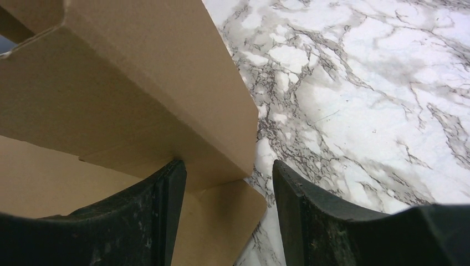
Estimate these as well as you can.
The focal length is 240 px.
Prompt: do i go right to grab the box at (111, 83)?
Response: no

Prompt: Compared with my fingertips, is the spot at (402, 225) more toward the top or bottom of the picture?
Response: bottom

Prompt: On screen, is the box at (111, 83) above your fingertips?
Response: yes

